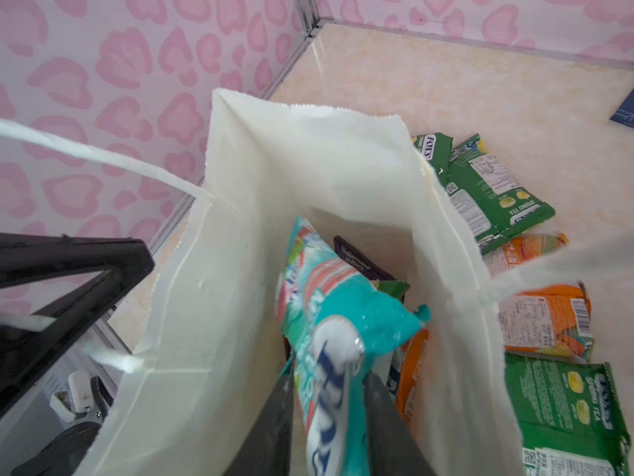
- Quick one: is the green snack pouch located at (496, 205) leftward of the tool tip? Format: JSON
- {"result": false}
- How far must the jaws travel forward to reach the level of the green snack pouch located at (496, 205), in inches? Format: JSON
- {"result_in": 9.4}
